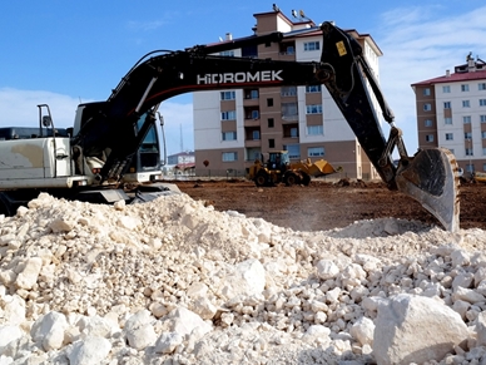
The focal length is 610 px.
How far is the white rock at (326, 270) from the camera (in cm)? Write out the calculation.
Endpoints: (315, 269), (339, 269)
Physical span ≈ 23.2 cm
Apparent span = 339 - 315 = 24 px
Depth = focal length · physical span / apparent span = 610 · 23.2 / 24 = 589.7 cm
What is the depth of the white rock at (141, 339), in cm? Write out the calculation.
Endpoints: (127, 343), (155, 332)
Physical span ≈ 22.6 cm
Apparent span = √((155 - 127)² + (343 - 332)²) = 30 px
Depth = focal length · physical span / apparent span = 610 · 22.6 / 30 = 459.5 cm
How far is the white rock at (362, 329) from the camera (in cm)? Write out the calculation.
Endpoints: (361, 316), (361, 345)
Physical span ≈ 20.0 cm
Apparent span = 345 - 316 = 29 px
Depth = focal length · physical span / apparent span = 610 · 20.0 / 29 = 420.7 cm
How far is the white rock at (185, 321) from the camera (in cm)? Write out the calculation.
Endpoints: (167, 314), (209, 331)
Physical span ≈ 36.4 cm
Apparent span = √((209 - 167)² + (331 - 314)²) = 45 px
Depth = focal length · physical span / apparent span = 610 · 36.4 / 45 = 493.4 cm
